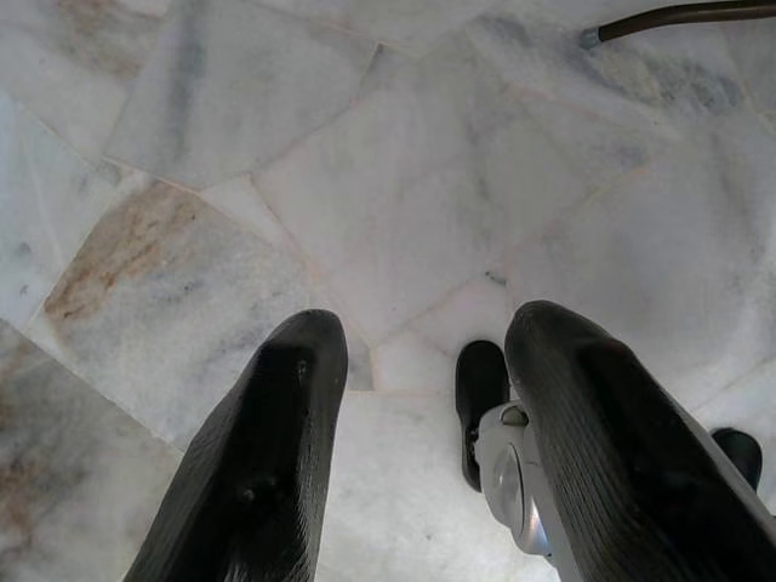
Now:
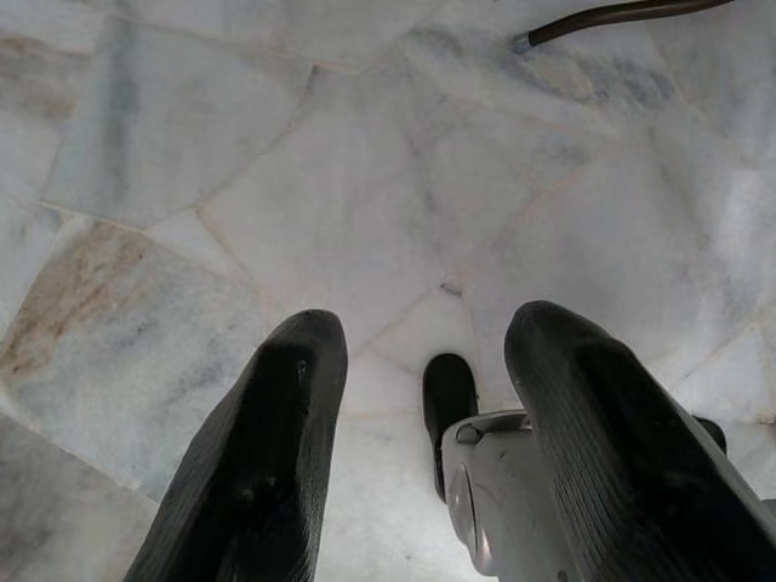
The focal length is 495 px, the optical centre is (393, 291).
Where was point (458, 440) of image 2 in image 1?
[504, 422]
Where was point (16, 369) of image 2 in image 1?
[66, 314]
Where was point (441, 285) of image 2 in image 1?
[487, 272]
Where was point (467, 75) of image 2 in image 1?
[531, 66]
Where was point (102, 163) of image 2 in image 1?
[164, 123]
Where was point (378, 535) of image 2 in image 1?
[401, 512]
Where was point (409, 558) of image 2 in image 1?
[429, 537]
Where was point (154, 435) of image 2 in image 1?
[191, 392]
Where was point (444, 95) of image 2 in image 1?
[506, 84]
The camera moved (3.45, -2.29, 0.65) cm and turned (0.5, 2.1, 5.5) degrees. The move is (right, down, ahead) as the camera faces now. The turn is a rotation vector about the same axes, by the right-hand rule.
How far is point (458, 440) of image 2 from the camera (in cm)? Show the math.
In image 1: (504, 422)
Lens distortion: small
Without the rotation = (504, 422) rotated by (-0.5, -2.1, -5.5) degrees = (497, 415)
Disparity in x = 497 - 458 = 39 px
Pixels from centre = 497 - 393 = 104 px
Depth = (focal length * move right - pixels from centre * move ahead) / disparity = (495 * 3.45 - 104 * 0.65) / 39 = (1707.75 - 67.6) / 39 = 1640.15 / 39 = 42.1 cm
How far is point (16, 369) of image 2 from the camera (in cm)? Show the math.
In image 1: (66, 314)
Lens distortion: small
Without the rotation = (66, 314) rotated by (-0.5, -2.1, -5.5) degrees = (43, 352)
Disparity in x = 43 - 16 = 27 px
Pixels from centre = 43 - 393 = -350 px
Depth = (focal length * move right - pixels from centre * move ahead) / disparity = (495 * 3.45 - (-350) * 0.65) / 27 = (1707.75 - (-227.5)) / 27 = 1935.25 / 27 = 71.7 cm
